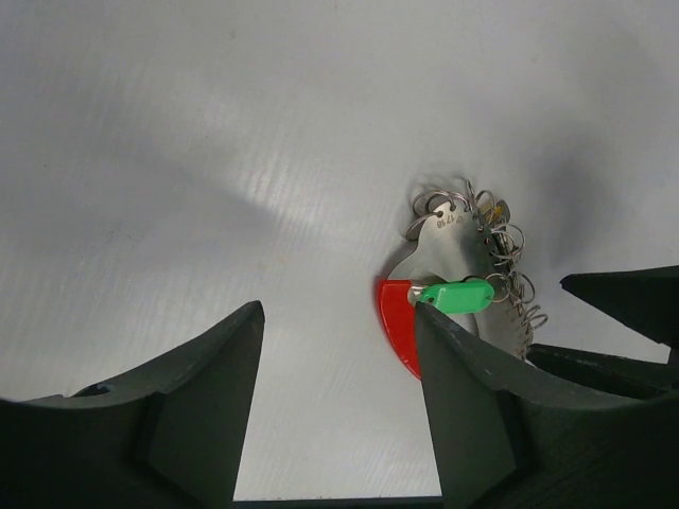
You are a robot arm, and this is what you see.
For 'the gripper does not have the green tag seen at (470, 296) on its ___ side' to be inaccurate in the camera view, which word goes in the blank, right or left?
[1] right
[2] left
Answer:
[1] right
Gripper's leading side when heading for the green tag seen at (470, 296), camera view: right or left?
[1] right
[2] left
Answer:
[1] right
